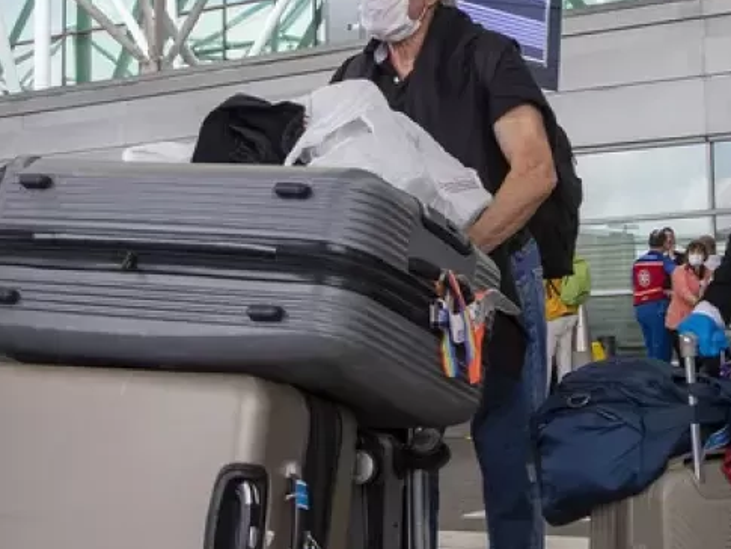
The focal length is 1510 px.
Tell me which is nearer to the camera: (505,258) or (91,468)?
(91,468)

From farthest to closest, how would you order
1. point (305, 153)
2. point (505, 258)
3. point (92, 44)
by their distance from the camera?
1. point (92, 44)
2. point (505, 258)
3. point (305, 153)

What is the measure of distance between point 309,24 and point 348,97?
79.2ft

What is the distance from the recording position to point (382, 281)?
2.50 meters

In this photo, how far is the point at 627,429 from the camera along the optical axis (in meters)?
3.24

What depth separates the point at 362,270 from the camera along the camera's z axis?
96.8 inches

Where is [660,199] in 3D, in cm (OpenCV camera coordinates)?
(355, -90, 1809)

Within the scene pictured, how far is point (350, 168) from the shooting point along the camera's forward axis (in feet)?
8.55

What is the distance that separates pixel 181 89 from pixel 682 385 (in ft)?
63.0

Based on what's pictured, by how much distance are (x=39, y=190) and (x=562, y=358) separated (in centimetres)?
1251

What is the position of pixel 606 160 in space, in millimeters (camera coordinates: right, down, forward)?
(2947, -1391, 18418)

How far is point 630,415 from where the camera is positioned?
3.26 m

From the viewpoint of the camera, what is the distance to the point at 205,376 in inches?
94.8

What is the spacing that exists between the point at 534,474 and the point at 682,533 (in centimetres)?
75

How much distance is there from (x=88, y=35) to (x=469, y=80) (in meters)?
28.6

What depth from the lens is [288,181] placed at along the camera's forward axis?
8.15ft

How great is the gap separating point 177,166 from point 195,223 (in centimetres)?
12

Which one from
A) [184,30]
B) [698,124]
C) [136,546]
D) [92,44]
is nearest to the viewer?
[136,546]

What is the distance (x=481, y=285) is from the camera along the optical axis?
9.75 ft

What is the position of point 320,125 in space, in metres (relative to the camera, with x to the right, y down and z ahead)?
(-0.09, -0.30, 3.05)

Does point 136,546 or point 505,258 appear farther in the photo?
point 505,258

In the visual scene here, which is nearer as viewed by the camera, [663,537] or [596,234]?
[663,537]

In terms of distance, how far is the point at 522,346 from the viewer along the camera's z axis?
3828 millimetres
